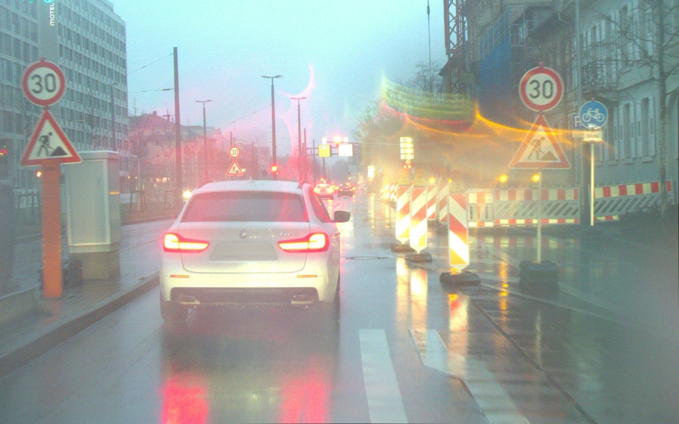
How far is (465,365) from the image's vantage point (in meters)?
17.1

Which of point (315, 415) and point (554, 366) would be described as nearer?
point (315, 415)

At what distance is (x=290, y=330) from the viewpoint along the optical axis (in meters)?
11.1

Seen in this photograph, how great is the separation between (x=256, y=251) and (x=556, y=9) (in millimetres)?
15691

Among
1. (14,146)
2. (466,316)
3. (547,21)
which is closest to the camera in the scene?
(14,146)

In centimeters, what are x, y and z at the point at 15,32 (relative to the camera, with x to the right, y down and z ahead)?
(-415, -225, 1565)

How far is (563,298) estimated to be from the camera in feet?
97.4

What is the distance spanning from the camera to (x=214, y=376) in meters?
11.1

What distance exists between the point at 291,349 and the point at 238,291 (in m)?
0.72

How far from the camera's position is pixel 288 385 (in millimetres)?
11036

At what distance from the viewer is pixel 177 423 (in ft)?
36.2

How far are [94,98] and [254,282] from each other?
572 cm

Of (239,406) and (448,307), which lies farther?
(448,307)

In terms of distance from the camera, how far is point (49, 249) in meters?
14.1

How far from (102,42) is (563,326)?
1702 centimetres

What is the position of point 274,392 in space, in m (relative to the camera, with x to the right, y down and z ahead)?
(-0.57, 1.67, 11.02)

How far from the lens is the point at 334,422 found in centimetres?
1115

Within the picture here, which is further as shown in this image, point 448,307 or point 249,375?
point 448,307

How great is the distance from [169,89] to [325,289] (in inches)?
229

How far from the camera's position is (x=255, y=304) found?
1114 cm

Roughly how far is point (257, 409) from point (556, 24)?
639 inches

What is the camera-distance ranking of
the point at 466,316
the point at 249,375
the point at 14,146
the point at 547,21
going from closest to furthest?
the point at 249,375 → the point at 14,146 → the point at 466,316 → the point at 547,21

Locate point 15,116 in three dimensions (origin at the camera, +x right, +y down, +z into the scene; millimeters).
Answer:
(-4173, -1174, 15702)
